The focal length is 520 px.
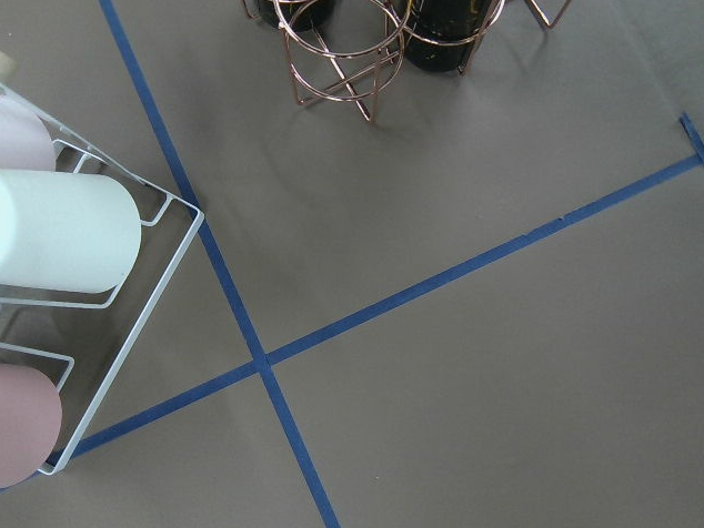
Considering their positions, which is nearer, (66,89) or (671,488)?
(671,488)

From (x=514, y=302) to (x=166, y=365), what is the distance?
28.3 cm

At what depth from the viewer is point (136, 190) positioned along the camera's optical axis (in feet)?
1.397

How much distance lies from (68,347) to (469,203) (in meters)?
0.343

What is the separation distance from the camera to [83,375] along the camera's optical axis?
1.337ft

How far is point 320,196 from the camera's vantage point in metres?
0.427

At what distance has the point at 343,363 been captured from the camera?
0.409 m

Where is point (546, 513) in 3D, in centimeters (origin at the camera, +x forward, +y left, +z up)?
(39.4, -14.9, -19.1)

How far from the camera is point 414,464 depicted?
399 mm

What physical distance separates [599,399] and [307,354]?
9.16 inches

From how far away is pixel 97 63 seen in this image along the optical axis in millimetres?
442

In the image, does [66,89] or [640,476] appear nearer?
[640,476]

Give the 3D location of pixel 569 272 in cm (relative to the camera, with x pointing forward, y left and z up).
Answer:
(41.9, -17.6, -0.7)

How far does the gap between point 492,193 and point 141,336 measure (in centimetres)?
30.7

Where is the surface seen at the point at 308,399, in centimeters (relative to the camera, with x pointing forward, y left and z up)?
(40.5, 3.4, -10.7)

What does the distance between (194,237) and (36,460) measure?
190 millimetres

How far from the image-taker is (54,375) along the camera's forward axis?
1.337 ft

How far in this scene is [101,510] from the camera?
1.292 feet

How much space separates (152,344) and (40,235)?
0.160 meters

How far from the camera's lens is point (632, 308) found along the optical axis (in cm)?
41.5
